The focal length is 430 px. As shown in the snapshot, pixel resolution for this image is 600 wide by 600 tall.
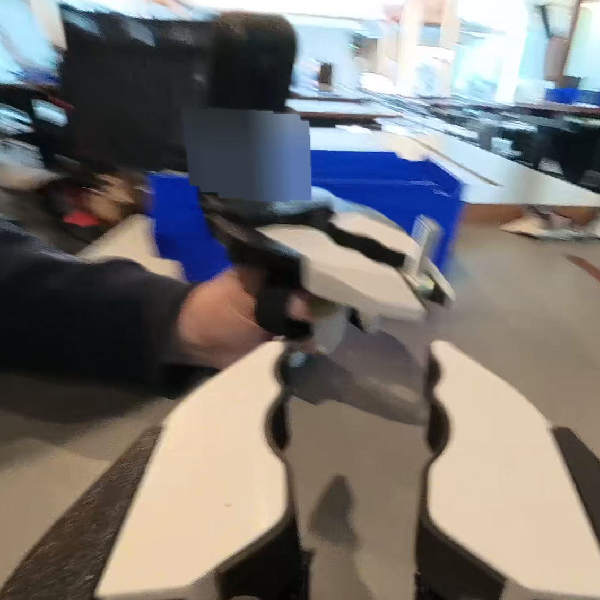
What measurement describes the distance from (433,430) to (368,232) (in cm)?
15.4

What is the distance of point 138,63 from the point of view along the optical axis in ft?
4.83

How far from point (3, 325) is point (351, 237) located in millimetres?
240

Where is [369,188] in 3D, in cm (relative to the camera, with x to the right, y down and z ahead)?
(6.6, -9.3, 39.7)

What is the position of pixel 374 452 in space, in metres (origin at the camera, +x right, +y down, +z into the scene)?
(0.044, 0.087, 0.228)

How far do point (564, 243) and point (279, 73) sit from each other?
0.51 metres

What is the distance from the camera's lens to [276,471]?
0.08 m

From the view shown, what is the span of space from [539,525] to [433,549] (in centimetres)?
1.8

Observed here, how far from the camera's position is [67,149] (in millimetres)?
1474

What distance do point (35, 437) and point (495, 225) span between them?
652 mm

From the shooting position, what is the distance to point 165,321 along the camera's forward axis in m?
0.29

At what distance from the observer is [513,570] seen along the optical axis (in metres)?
0.05

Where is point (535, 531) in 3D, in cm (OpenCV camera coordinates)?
(3.8, 3.7, 5.8)

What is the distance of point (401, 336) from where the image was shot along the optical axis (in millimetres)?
349

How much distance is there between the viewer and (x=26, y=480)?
22.2 centimetres

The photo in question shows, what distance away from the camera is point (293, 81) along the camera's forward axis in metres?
0.26

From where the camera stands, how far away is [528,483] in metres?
0.07
